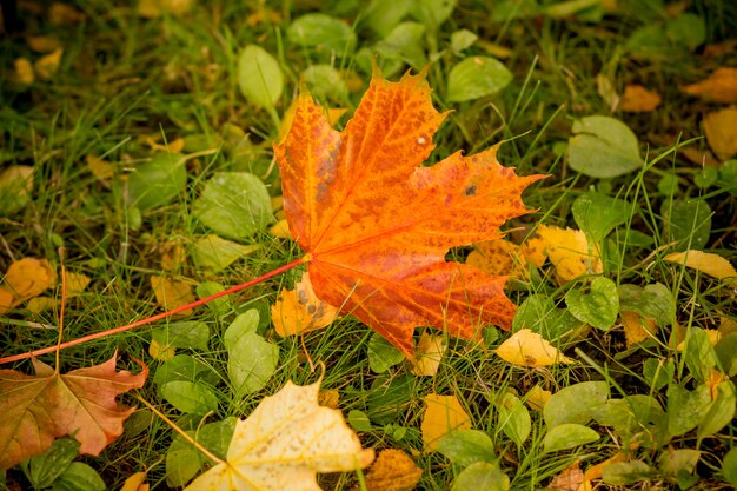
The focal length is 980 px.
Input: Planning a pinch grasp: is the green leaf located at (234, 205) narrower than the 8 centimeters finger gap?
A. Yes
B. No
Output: A. Yes
